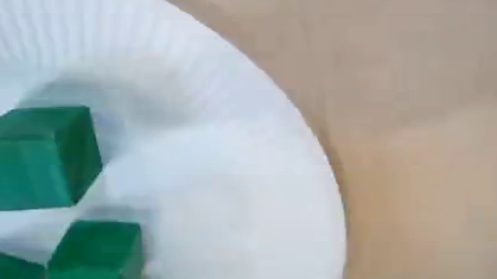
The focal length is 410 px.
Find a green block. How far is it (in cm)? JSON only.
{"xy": [37, 159], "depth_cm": 10.3}
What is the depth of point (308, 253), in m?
0.14
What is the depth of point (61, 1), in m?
0.10
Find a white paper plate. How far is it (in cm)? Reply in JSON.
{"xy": [222, 171], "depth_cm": 12.9}
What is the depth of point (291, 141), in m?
0.12
